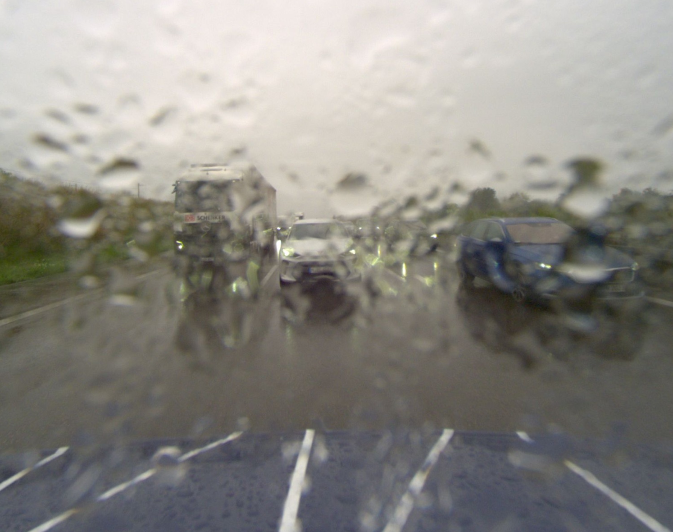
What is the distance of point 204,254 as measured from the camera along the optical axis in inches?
556

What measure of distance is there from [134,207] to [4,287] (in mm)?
25927

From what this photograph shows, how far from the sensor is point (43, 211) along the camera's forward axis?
20536 mm

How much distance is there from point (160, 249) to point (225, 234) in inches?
452

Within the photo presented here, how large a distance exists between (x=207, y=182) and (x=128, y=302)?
6596 millimetres

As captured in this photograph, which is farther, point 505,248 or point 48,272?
point 48,272

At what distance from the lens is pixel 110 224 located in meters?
27.2

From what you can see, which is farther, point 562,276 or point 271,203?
point 271,203

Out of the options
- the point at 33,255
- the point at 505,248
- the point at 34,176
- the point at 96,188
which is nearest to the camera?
the point at 505,248

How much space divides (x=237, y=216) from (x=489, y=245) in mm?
8953

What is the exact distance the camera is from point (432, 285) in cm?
1024

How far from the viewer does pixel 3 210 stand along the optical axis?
18274mm

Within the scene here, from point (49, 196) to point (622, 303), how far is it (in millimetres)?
28957

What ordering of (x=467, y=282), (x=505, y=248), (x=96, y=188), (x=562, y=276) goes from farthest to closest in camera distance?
(x=96, y=188)
(x=467, y=282)
(x=505, y=248)
(x=562, y=276)

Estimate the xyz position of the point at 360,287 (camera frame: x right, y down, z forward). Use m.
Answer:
(0.53, 0.48, 10.08)

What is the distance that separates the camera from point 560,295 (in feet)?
21.7

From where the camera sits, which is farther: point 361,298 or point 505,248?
point 361,298

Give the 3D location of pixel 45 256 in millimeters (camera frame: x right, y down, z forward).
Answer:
(-13177, -450, 17714)

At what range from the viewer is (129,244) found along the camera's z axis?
26197mm

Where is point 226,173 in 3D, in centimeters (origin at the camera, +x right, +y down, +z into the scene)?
(-409, -342, 1460)

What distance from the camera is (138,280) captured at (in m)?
12.0

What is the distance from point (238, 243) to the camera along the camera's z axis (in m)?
14.3

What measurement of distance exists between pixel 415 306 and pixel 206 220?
346 inches
